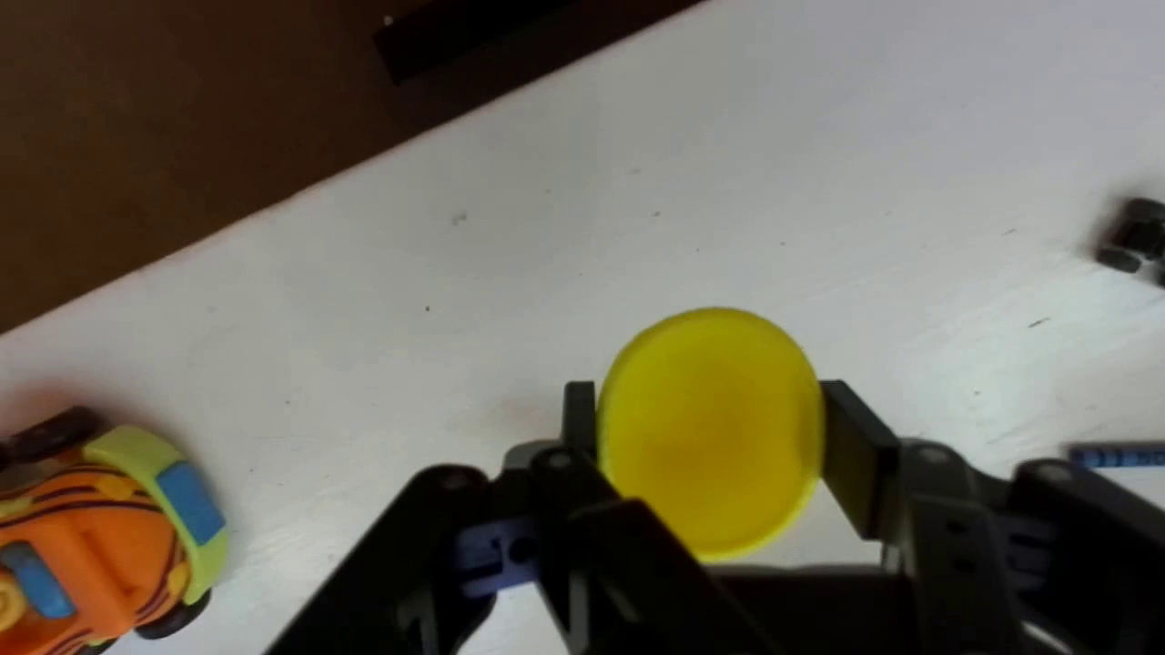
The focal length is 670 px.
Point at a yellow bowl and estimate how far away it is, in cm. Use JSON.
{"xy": [711, 427], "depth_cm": 16.3}
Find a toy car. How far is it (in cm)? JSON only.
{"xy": [100, 545], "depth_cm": 22.8}
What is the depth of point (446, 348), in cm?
25.8
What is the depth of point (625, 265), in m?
0.246
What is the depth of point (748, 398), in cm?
16.0
